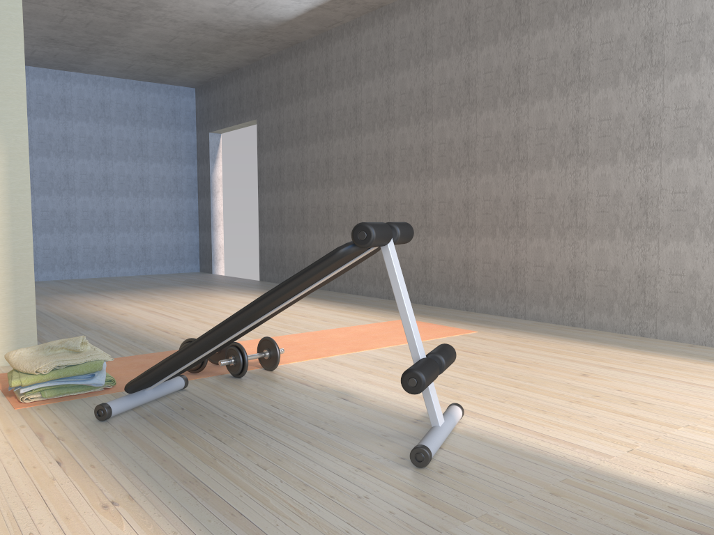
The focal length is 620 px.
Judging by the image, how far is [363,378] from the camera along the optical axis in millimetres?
2962

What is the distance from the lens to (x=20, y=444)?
82.8 inches

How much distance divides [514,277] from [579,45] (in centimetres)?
171

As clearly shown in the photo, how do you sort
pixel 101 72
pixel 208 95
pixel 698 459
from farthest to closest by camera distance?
pixel 208 95 > pixel 101 72 > pixel 698 459

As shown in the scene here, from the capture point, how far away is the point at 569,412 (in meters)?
2.42

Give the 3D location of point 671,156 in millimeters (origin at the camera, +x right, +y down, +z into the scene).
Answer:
(1916, -678, 3772)

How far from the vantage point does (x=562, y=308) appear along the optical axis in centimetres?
443

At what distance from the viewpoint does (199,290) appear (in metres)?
6.84

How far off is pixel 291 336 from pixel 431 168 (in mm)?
2180

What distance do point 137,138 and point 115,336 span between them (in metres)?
5.42

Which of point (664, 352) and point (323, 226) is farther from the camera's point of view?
point (323, 226)

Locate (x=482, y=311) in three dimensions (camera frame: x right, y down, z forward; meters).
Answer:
(1.02, 0.35, 5.02)

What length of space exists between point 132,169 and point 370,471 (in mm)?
7888

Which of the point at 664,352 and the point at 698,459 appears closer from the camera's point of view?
the point at 698,459

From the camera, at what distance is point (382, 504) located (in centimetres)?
164

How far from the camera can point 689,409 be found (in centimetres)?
244

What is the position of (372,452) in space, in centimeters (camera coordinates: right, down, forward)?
(5, 60, 201)

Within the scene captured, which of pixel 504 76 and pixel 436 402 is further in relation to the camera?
pixel 504 76

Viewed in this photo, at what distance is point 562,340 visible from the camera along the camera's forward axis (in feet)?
12.7

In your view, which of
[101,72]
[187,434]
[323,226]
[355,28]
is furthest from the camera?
[101,72]

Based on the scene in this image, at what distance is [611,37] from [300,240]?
405 centimetres

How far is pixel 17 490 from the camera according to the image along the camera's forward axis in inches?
68.7

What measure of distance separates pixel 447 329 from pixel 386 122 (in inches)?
94.6
